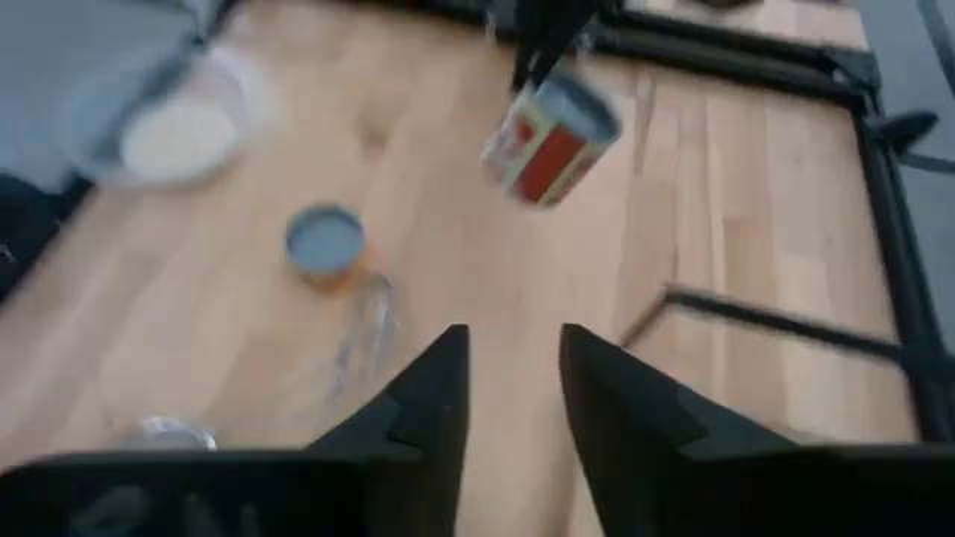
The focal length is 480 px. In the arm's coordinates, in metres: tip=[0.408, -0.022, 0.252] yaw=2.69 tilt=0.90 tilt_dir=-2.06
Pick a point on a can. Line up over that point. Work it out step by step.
Can: pixel (555, 134)
Spot straight below the gripper: (471, 486)
Gap right in the picture: about 0.034 m
Gap up in the picture: about 0.150 m
Picture right, in the arm's axes = (cos(yaw), sin(yaw)) = (cos(2.69), sin(2.69)) = (-0.900, 0.436)
Picture up, in the arm's axes = (-sin(yaw), cos(yaw)) = (-0.436, -0.900)
Move = gap right * picture right + gap up * picture up = 0.034 * (-0.900, 0.436) + 0.150 * (-0.436, -0.900) = (-0.096, -0.120) m
Goal = tip + move = (0.408, -0.022) + (-0.096, -0.120) = (0.312, -0.142) m
Distance to move = sqrt((-0.096)^2 + (-0.120)^2) = 0.154 m
Already lined up (within 0.02 m)? 0.154 >= 0.02, so no
